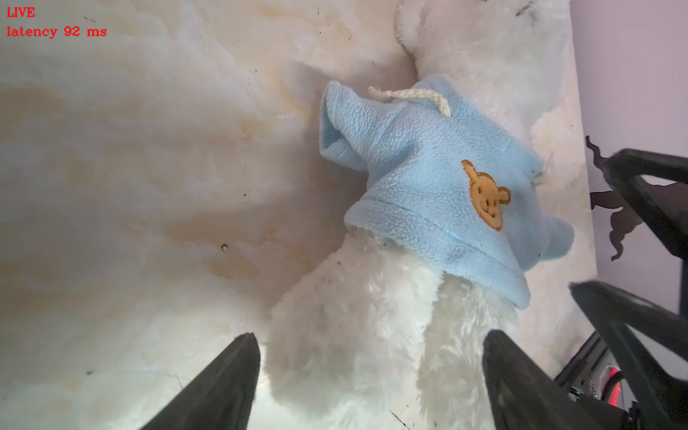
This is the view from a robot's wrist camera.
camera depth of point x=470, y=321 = 14.2 cm
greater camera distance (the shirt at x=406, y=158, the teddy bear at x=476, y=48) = the teddy bear
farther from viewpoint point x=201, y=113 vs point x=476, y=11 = point x=476, y=11
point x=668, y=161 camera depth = 11.3 cm
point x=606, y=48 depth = 52.7 cm
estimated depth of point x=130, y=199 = 13.8 cm
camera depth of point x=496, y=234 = 14.8 cm
